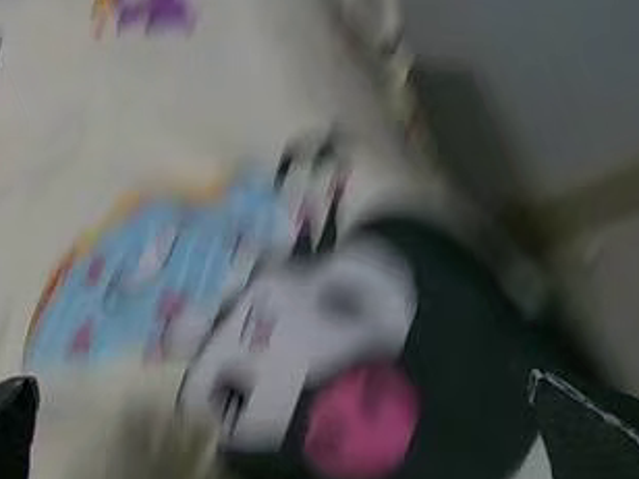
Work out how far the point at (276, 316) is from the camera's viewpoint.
13.6 in
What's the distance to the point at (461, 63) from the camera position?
35.8 in
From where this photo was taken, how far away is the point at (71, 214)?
18.9 in
